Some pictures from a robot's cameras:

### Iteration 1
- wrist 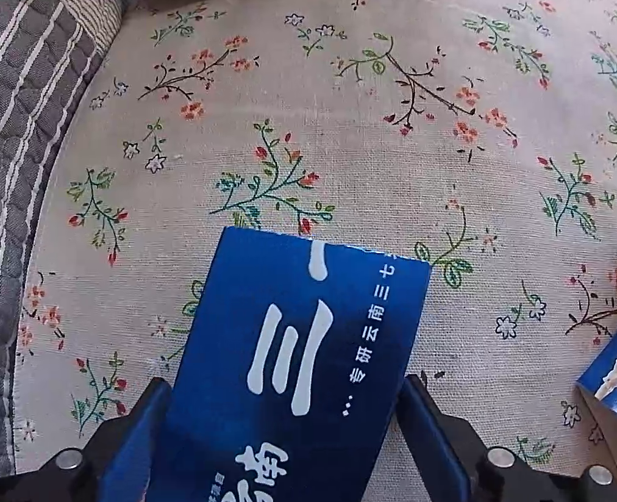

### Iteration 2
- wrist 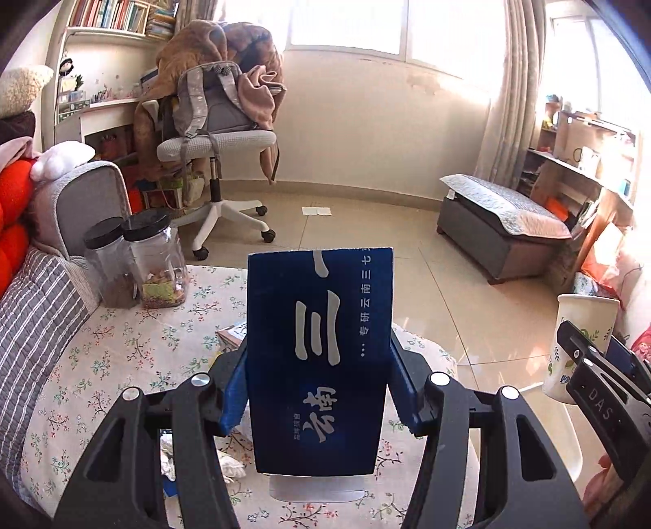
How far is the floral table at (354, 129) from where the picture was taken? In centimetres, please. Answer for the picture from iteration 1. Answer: 14.5 centimetres
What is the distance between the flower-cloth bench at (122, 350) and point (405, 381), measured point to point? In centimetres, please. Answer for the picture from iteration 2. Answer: 42.7 centimetres
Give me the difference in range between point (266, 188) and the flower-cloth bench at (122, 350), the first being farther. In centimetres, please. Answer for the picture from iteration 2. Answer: 141.2 centimetres
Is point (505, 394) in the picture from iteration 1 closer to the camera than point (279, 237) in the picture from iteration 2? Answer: yep
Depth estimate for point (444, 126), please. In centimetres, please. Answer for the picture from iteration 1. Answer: 14.2 centimetres
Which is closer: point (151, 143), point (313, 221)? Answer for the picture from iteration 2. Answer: point (151, 143)
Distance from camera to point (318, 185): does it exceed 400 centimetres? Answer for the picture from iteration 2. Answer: nope
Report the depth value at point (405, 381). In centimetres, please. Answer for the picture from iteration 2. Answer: 7.6 centimetres
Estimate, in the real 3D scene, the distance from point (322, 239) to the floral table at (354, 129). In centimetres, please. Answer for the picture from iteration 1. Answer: 4.8 centimetres
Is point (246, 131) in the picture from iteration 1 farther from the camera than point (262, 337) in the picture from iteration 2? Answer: yep
